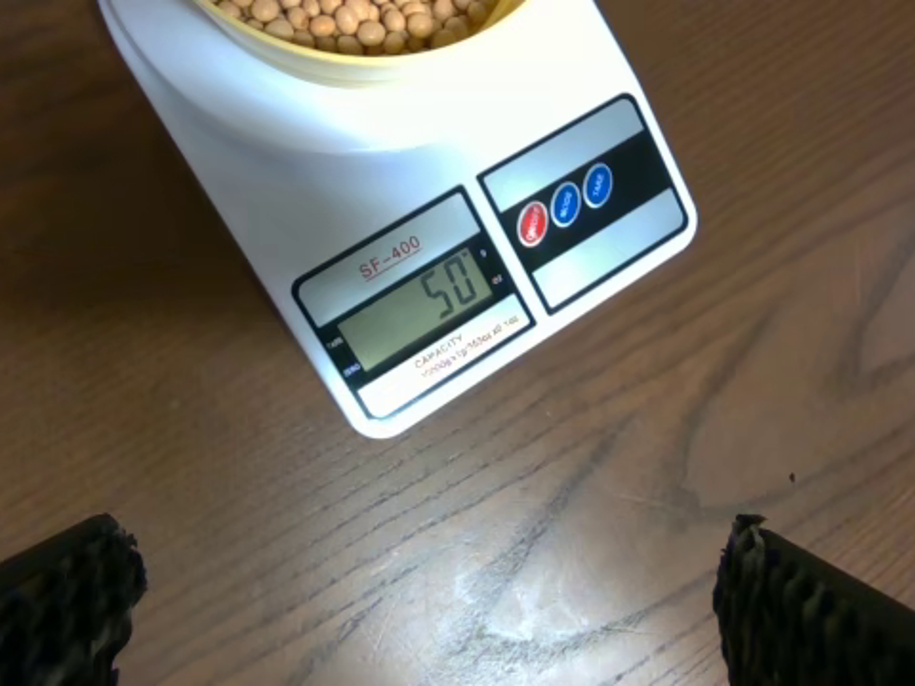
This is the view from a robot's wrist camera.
In the end effector frame, what up/down move lines me up with the small pale yellow bowl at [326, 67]?
Answer: Up: 0.066 metres.
How much should the claw move across and up or down to aim at the white scale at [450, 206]?
Answer: Right: 0.005 metres; up: 0.022 metres.
Would moving the gripper 0.2 metres in its pointing direction leave it still before the white scale? (Y/N)
Answer: N.
